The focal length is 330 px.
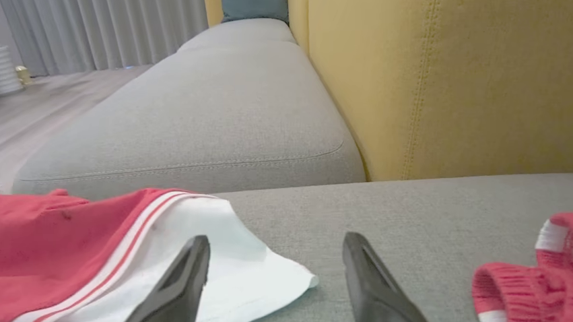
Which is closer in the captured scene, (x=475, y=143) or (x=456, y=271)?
(x=456, y=271)

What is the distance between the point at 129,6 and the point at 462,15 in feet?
11.708

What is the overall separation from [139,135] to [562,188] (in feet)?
1.756

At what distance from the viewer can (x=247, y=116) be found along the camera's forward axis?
554 millimetres

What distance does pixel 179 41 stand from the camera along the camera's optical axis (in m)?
3.389

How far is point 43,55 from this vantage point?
11.116 ft

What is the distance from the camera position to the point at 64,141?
1.765 feet

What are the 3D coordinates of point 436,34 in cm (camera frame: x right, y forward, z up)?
(15.6, 37.6, 12.9)

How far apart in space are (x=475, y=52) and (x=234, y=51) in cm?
85.6

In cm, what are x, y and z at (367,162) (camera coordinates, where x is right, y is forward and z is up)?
(12.7, 53.7, -0.4)

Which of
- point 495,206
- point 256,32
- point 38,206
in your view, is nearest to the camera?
point 38,206

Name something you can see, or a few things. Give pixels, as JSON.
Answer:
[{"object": "sleeve", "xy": [217, 271]}]

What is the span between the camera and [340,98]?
72.9 centimetres

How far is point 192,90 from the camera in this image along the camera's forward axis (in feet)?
2.264

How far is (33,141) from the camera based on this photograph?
1669 mm

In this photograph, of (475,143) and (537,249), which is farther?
(475,143)

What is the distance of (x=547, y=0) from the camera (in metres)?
0.344

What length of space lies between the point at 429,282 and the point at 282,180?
0.302 m
